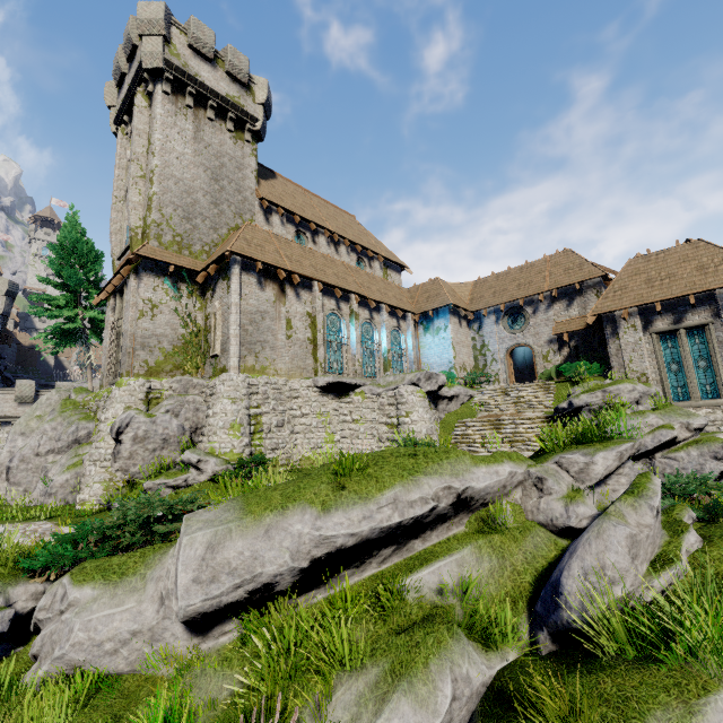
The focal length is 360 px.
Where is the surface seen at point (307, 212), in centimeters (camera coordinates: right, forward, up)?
(-385, 2595, 1067)

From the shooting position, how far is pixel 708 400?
16.4 metres

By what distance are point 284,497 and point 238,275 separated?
13222mm

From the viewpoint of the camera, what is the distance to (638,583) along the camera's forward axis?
4676 millimetres

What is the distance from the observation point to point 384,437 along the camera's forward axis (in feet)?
57.0

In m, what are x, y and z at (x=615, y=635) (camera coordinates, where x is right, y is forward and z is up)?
(2.96, 4.21, -3.19)

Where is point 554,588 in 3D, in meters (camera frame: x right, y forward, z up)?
(2.74, 5.14, -3.22)

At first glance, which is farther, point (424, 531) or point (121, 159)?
point (121, 159)

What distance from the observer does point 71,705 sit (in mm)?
5199

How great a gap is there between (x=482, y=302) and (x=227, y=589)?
84.6ft

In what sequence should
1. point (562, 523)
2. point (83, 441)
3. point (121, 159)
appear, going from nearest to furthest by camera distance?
point (562, 523) < point (83, 441) < point (121, 159)

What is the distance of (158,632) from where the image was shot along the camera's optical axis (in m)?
6.04

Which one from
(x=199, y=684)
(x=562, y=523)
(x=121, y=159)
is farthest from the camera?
(x=121, y=159)

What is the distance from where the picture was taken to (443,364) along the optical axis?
85.1 ft

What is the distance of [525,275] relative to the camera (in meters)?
26.3

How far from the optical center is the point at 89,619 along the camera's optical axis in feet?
19.7

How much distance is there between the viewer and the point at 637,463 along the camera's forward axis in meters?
12.3

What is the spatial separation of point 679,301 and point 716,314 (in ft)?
4.93

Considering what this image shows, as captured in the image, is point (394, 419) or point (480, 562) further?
point (394, 419)

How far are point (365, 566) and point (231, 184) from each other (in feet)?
72.3

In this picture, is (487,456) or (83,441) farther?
(83,441)

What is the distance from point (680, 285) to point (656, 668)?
19.6 meters

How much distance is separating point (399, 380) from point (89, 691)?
14.7 metres
